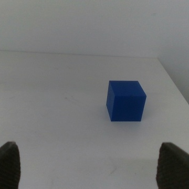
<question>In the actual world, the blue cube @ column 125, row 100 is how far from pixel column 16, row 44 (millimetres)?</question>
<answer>389</answer>
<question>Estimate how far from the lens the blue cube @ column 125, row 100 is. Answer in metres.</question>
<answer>0.386</answer>
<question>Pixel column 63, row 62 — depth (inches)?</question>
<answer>23.3</answer>
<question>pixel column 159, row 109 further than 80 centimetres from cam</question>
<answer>Nope</answer>
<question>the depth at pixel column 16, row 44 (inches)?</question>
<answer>25.0</answer>
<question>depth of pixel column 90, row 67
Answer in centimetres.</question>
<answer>58.0</answer>
